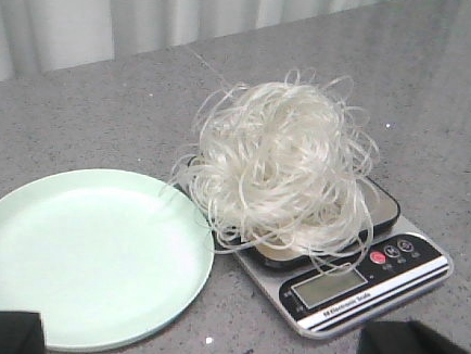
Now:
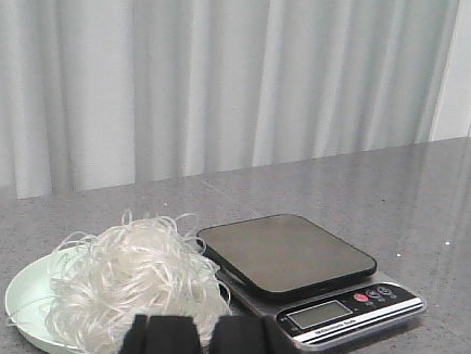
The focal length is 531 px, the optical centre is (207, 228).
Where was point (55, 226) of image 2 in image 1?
[20, 130]
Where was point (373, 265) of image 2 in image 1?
[397, 212]
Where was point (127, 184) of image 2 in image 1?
[105, 60]
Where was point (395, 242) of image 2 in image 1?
[420, 154]
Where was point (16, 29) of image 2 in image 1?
out of view
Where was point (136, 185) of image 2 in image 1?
[115, 61]
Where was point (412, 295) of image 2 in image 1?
[438, 253]
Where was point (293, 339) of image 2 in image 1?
[297, 324]
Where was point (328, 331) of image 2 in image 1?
[338, 311]
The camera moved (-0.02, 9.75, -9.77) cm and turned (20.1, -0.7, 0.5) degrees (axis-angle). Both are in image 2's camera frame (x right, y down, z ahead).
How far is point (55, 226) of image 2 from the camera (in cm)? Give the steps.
Match in image 1: (20, 130)
Lens distortion: small
Corrected for the turn = (20, 130) rotated by (-20.1, 0.7, -0.5) degrees = (28, 320)
Shift in y = 320 - 226 = 94 px
Pixels from centre = 320 - 228 = 92 px
Depth = (focal length * move down - pixels from centre * move ahead) / shift = (531 * 9.75 - 92 * (-9.77)) / 94 = (5177.25 - (-898.84)) / 94 = 6076.09 / 94 = 64.6 cm
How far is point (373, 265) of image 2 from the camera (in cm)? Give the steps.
Match in image 1: (397, 212)
Lens distortion: small
Corrected for the turn = (397, 212) rotated by (-20.1, 0.7, -0.5) degrees = (415, 403)
Shift in y = 403 - 265 = 138 px
Pixels from centre = 403 - 228 = 175 px
Depth = (focal length * move down - pixels from centre * move ahead) / shift = (531 * 9.75 - 175 * (-9.77)) / 138 = (5177.25 - (-1709.75)) / 138 = 6887 / 138 = 49.9 cm
